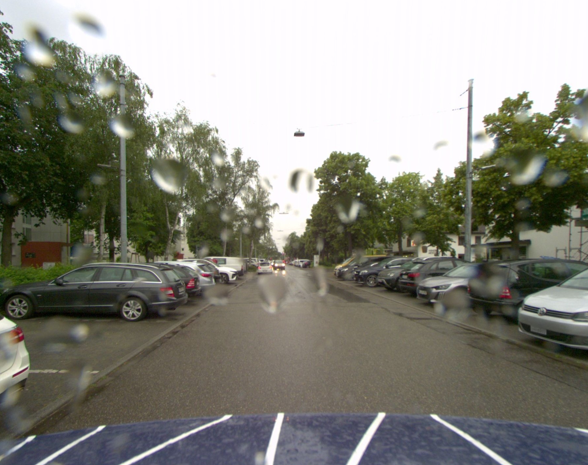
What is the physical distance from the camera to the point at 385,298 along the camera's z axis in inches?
513

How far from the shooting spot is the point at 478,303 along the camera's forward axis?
310 inches

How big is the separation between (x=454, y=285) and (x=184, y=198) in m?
25.7

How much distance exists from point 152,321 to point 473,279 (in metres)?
8.70

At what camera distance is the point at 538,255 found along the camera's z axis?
28.6m

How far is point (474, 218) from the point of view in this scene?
62.5 ft

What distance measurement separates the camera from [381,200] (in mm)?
36566

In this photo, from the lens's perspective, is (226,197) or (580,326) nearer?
(580,326)

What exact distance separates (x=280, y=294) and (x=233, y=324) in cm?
630

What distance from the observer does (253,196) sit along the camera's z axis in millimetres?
44998

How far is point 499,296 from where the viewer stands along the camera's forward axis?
24.7 ft

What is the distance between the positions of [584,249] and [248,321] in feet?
95.6

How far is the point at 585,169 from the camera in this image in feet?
52.4

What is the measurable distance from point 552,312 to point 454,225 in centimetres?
2455

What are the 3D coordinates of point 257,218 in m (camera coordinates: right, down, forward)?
(-4.90, -1.73, 39.59)

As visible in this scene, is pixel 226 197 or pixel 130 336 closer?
pixel 130 336

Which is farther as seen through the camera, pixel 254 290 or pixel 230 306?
pixel 254 290

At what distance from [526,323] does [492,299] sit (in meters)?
2.18

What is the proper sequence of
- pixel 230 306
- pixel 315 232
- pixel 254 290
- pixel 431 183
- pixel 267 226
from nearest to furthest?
1. pixel 230 306
2. pixel 254 290
3. pixel 431 183
4. pixel 267 226
5. pixel 315 232

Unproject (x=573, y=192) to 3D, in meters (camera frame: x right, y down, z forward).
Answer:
(14.67, -2.02, 16.72)

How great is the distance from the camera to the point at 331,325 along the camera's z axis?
7.47 metres

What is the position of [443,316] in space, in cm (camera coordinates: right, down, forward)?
(458, 259, 916)

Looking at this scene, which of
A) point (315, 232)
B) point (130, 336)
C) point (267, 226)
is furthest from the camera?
point (315, 232)
